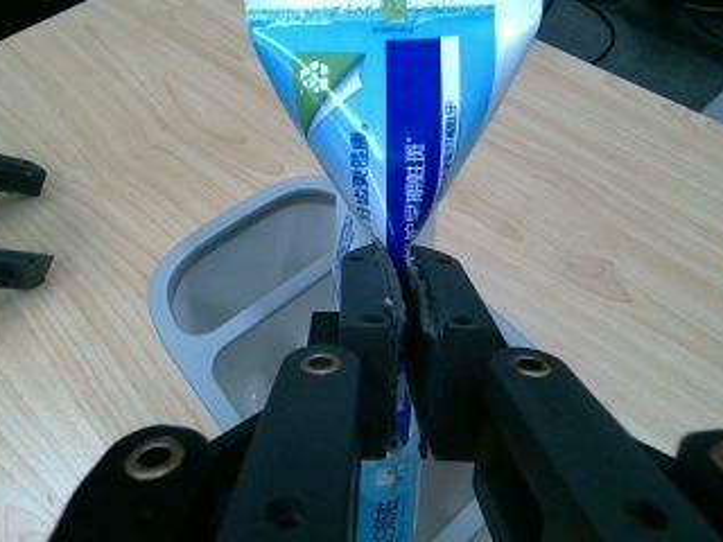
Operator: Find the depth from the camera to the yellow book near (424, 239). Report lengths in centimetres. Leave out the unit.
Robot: Not visible.
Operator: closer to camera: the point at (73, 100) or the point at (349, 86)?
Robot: point at (349, 86)
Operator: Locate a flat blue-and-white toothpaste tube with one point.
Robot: (389, 125)
